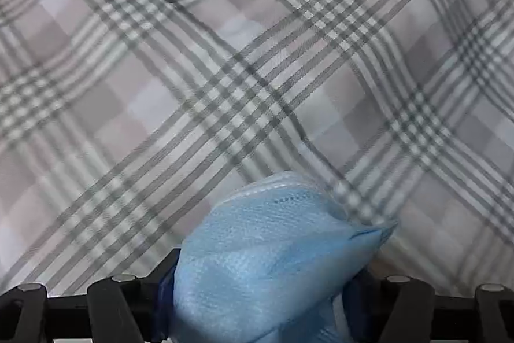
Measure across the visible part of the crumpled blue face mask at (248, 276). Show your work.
Physical size ≈ 5.2 cm
Edges: (176, 264), (359, 295)
Apparent size = √((359 − 176)² + (295 − 264)²) = 186 px
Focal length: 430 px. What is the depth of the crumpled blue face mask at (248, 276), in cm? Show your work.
Distance from the camera = focal length × physical size ÷ apparent size = 430 × 5.2 ÷ 186 = 12.0 cm
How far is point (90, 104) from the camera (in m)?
0.23
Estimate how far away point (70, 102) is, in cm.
23.5
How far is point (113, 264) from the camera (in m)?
0.21
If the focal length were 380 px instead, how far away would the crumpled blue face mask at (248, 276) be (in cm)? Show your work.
Distance from the camera = focal length × physical size ÷ apparent size = 380 × 5.2 ÷ 186 = 10.6 cm
